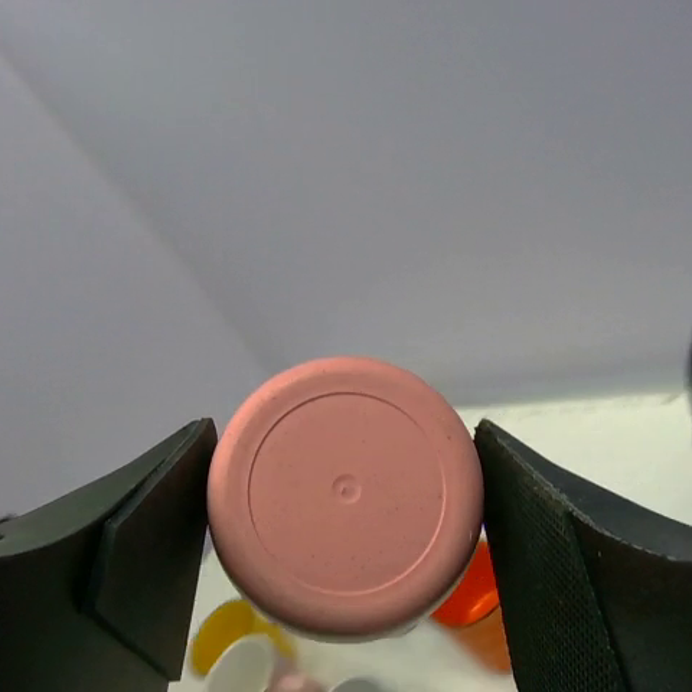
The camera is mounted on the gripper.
the salmon-pink cup at pixel (345, 498) distance from viewpoint - 112 mm.
the salmon-pink cup at pixel (345, 498) aperture needed - 55 mm.
3D dist the yellow cup at pixel (232, 620) to the salmon-pink cup at pixel (345, 498) - 610 mm.
camera range to the yellow cup at pixel (232, 620) - 641 mm.
